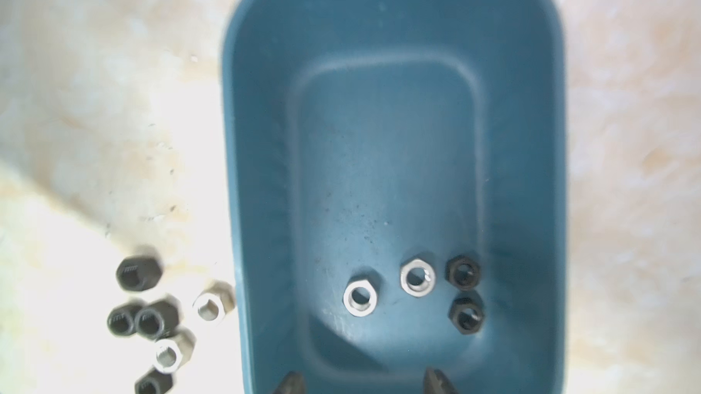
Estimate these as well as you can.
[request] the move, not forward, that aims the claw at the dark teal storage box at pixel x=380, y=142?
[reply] 0.4 inches right and 2.2 inches up.
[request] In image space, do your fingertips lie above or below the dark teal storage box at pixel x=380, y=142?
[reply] Below.
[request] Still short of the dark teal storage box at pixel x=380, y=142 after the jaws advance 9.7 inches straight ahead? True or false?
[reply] false
